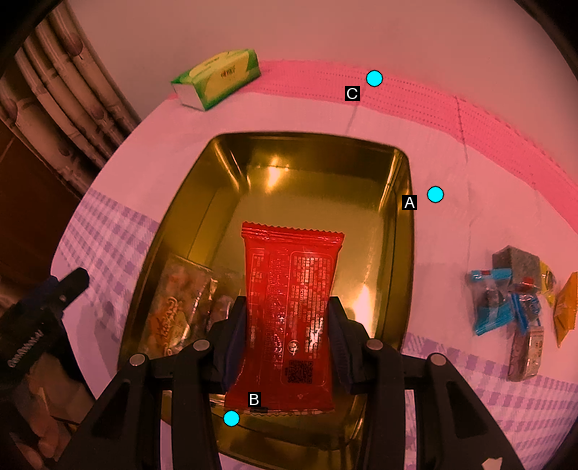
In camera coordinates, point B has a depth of five inches.
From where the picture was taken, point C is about eleven inches away.
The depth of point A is seven inches.
